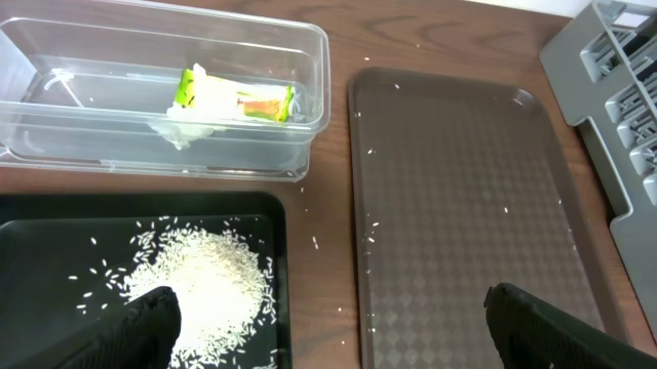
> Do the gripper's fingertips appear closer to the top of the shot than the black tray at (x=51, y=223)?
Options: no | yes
no
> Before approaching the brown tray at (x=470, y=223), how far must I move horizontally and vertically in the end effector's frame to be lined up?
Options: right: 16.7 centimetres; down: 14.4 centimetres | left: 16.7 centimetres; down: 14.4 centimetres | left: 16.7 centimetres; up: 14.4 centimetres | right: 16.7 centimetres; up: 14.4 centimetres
right: 16.7 centimetres; down: 14.4 centimetres
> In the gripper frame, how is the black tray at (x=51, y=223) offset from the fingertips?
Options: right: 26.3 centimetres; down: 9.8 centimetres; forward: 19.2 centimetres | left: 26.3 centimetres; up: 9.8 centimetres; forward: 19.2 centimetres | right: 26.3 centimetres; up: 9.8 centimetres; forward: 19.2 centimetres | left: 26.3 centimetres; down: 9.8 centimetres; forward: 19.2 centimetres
left: 26.3 centimetres; down: 9.8 centimetres; forward: 19.2 centimetres
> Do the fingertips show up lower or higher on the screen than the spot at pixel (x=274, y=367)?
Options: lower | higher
higher
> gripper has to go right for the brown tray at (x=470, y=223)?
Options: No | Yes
Yes
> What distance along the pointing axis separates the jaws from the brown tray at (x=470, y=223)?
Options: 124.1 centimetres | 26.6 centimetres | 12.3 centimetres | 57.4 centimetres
26.6 centimetres
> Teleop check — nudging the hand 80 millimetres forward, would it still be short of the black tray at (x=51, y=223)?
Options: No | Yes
Yes
